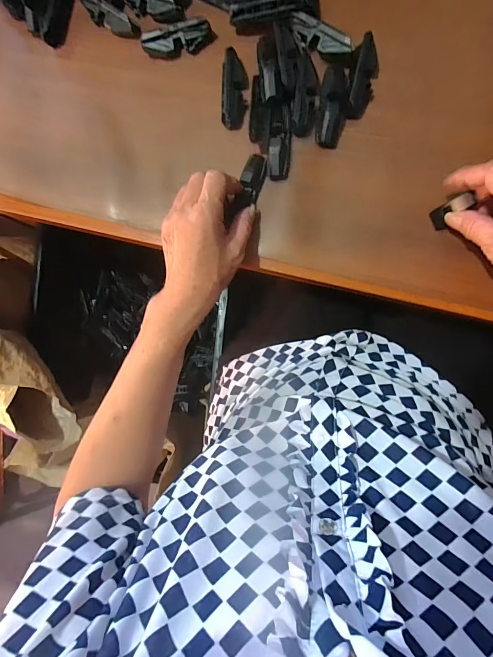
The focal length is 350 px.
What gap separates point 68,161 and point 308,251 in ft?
0.949

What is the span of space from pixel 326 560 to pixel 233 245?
253 millimetres

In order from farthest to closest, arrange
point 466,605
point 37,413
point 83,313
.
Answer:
1. point 83,313
2. point 37,413
3. point 466,605

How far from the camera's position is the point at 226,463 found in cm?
29.0

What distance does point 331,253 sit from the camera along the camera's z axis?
35.6cm

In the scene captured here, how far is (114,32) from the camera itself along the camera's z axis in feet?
1.259

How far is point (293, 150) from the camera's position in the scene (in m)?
0.362

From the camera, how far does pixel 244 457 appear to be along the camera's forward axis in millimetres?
296

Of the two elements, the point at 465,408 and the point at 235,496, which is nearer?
the point at 235,496

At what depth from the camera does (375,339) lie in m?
0.432

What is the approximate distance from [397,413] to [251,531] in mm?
181

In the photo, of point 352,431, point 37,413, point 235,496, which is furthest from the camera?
point 37,413

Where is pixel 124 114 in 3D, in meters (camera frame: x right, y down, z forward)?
(-0.138, -0.242, 0.400)

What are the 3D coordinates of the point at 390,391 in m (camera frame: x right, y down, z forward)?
(0.142, 0.062, 0.350)

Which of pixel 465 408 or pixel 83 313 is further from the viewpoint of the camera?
pixel 83 313

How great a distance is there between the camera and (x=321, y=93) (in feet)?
1.142

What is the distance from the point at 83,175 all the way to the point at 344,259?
0.998 feet

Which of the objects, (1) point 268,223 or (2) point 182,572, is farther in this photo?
(1) point 268,223

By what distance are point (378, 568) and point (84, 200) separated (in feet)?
1.404

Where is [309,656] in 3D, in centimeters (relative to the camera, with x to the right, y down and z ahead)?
(2.9, 14.8, 16.0)

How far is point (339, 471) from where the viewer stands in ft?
0.921

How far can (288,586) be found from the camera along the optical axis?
7.10 inches

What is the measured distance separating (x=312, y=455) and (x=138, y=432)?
0.533ft
